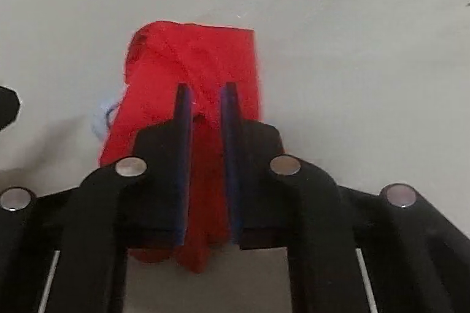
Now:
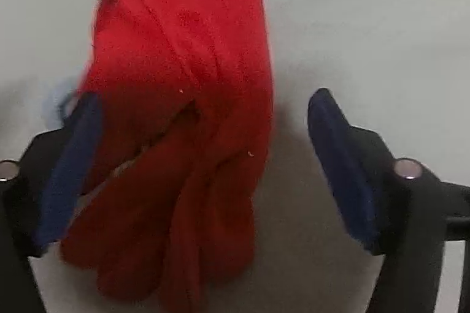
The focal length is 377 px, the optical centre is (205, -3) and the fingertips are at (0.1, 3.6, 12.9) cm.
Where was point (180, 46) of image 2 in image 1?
[196, 73]
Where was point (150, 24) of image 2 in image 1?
[173, 57]
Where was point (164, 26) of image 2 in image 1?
[180, 57]
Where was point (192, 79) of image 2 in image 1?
[205, 97]
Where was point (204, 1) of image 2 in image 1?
[210, 39]
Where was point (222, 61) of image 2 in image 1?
[226, 83]
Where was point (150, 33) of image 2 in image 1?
[174, 64]
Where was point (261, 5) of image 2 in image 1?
[253, 42]
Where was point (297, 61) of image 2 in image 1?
[287, 86]
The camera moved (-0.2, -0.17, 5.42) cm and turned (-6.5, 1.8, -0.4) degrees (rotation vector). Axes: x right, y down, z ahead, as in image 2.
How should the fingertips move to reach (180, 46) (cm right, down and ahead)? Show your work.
Match in image 1: (196, 73)
Lens distortion: small
Corrected for the turn = (196, 73) rotated by (6.5, -1.8, 0.4) degrees = (184, 29)
Shift in y = 29 - 46 = -17 px
Pixels from centre = 29 - (-3) = 32 px
Depth = (focal length * move down - pixels from centre * move ahead) / shift = (377 * (-0.17) - 32 * 5.42) / (-17) = (-64.09 - 173.44) / (-17) = -237.53 / (-17) = 14.0 cm
Right of the camera = (x - centre x) * depth / focal length = (180 - 205) * 14.0 / 377 = -0.9 cm
Down from the camera = (y - centre y) * depth / focal length = (46 - (-3)) * 14.0 / 377 = 1.8 cm
Offset = (right, down, depth) - fingertips = (-0.9, 1.8, 14.0) - (0.1, 3.6, 12.9) = (-1.0, -1.8, 1.1) cm
Between the fingers? maybe
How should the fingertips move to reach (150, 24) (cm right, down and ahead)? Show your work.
Match in image 1: (173, 57)
Lens distortion: small
Corrected for the turn = (173, 57) rotated by (6.5, -1.8, 0.4) degrees = (161, 14)
Shift in x = 161 - 150 = 11 px
Pixels from centre = 161 - 205 = -44 px
Depth = (focal length * move right - pixels from centre * move ahead) / shift = (377 * (-0.2) - (-44) * 5.42) / 11 = (-75.4 - (-238.48)) / 11 = 163.08 / 11 = 14.8 cm
Right of the camera = (x - centre x) * depth / focal length = (150 - 205) * 14.8 / 377 = -2.2 cm
Down from the camera = (y - centre y) * depth / focal length = (24 - (-3)) * 14.8 / 377 = 1.1 cm
Offset = (right, down, depth) - fingertips = (-2.2, 1.1, 14.8) - (0.1, 3.6, 12.9) = (-2.3, -2.5, 1.9) cm
Between the fingers? no
